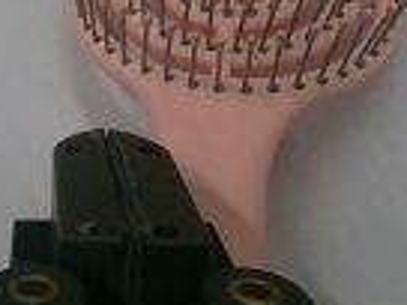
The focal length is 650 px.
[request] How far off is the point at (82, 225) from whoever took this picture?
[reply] 79 mm
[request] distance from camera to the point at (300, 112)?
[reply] 122 mm
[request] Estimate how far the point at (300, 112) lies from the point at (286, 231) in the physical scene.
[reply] 26 mm
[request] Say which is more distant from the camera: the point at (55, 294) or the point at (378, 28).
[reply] The point at (378, 28)
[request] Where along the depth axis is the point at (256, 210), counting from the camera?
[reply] 106 mm
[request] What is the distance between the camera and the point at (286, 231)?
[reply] 135 mm
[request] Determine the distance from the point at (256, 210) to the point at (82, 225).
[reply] 35 mm
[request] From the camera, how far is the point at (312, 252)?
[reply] 135 mm
